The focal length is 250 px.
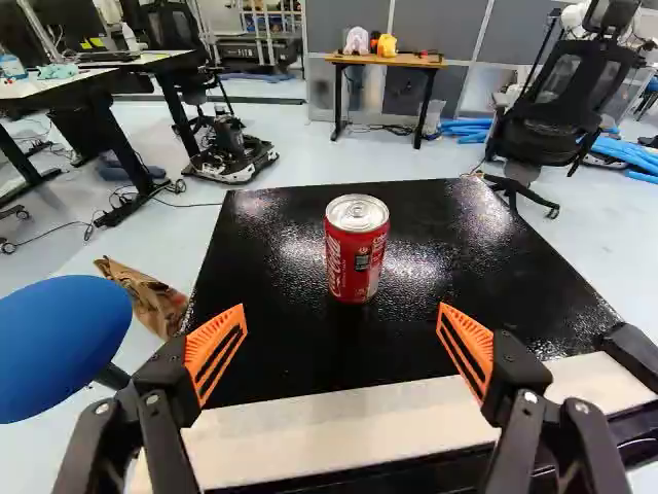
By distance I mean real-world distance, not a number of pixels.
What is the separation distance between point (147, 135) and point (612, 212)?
14.328ft

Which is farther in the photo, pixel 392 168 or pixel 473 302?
pixel 392 168

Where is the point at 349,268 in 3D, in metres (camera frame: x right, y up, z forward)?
(0.009, -0.010, 0.223)

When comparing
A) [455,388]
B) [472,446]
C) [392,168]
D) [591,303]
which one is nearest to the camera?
[472,446]

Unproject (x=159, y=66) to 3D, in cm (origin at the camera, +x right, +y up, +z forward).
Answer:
(-105.9, 113.0, 141.8)

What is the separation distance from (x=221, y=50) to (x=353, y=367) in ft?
18.876

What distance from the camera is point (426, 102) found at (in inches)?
90.03

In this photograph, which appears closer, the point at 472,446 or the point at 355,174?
the point at 472,446

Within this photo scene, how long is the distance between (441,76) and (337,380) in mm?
3159

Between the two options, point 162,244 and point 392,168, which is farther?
point 392,168

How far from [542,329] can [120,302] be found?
0.770 m

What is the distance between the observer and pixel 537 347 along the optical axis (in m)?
0.237

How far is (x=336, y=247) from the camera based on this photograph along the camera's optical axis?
0.211m

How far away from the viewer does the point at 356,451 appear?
0.179m

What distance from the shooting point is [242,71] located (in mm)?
4420

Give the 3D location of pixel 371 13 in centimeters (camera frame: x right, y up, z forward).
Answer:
(29.6, 221.3, 219.1)

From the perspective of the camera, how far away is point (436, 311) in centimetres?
26.5

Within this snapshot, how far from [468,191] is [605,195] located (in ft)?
8.220

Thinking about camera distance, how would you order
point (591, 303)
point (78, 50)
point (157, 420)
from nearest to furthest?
point (157, 420)
point (591, 303)
point (78, 50)

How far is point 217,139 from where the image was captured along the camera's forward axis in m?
1.923

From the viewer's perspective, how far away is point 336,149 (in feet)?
7.987

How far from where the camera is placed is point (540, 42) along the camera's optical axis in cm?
216.4

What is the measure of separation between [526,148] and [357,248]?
184.0 cm
